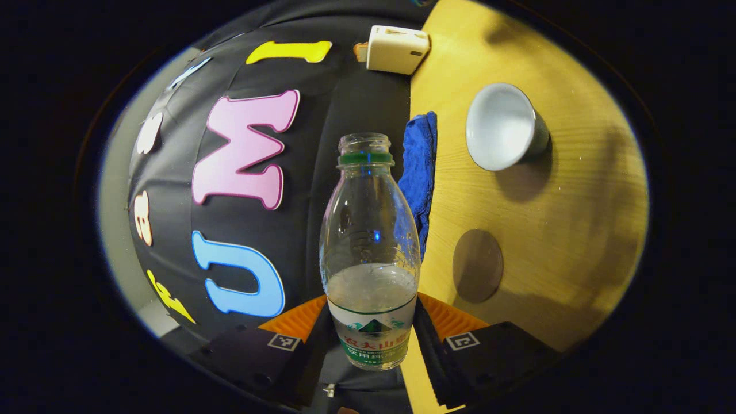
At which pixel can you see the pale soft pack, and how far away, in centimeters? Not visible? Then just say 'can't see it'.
can't see it
Less than 30 centimeters from the camera: is that where the spot at x=409, y=77 is? (yes/no)
No.
How far away from the viewer does the spot at x=249, y=238 sit? Roughly is fine. Tell me briefly.
Roughly 40 centimeters from the viewpoint.
